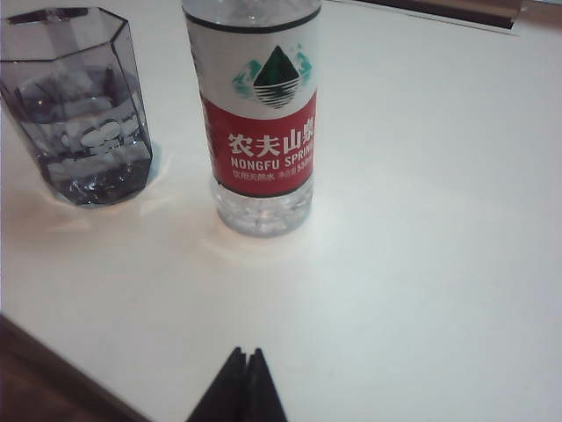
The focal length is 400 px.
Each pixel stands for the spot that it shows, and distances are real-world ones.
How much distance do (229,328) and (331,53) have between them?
34.7cm

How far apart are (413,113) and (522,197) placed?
0.120 metres

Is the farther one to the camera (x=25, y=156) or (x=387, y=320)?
(x=25, y=156)

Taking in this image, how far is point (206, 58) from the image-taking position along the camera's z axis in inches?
6.79

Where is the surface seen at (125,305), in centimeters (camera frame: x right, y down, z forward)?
(-8.6, 5.1, 21.4)

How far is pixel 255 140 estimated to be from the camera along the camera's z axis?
0.194 meters

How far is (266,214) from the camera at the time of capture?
232 millimetres

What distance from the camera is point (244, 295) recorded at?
0.218m

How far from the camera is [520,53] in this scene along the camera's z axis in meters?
0.445

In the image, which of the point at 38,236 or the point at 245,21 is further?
the point at 38,236

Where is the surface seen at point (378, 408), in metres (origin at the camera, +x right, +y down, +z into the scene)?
(0.040, 0.087, 0.176)

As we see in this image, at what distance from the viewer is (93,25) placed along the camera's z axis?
242 mm

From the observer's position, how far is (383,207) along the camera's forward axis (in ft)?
0.879

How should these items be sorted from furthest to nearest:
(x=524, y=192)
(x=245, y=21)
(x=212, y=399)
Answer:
(x=524, y=192), (x=245, y=21), (x=212, y=399)

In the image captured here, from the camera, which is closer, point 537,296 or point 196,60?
point 196,60

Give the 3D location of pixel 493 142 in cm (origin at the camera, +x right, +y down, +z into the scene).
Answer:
(16.6, -5.3, 32.1)

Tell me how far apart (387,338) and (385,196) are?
10.7 cm

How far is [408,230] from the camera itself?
0.828 ft

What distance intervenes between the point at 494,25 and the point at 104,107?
487 mm

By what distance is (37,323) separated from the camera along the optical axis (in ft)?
0.679

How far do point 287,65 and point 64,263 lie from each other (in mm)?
172

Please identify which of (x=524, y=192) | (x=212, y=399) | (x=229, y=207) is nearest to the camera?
(x=212, y=399)

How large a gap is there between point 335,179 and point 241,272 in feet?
0.339
